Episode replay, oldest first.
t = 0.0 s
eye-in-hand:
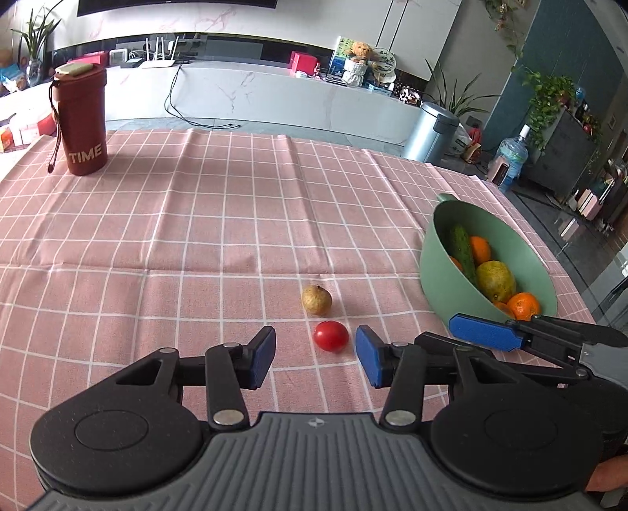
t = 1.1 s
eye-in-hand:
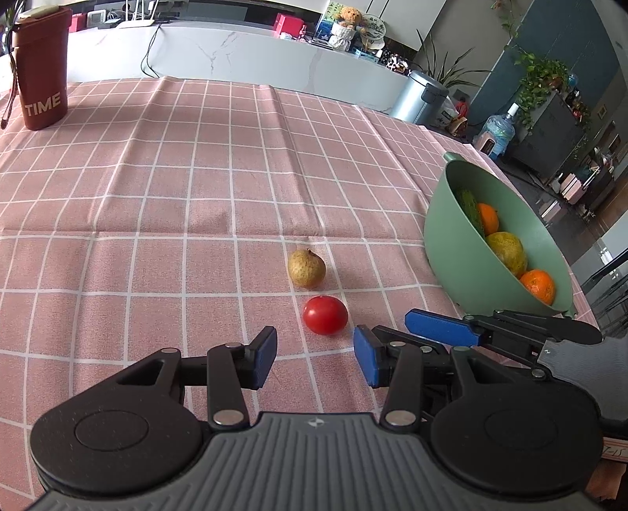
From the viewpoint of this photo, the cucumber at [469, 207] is 28.1 cm away.
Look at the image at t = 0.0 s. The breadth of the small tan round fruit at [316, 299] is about 2.8 cm.
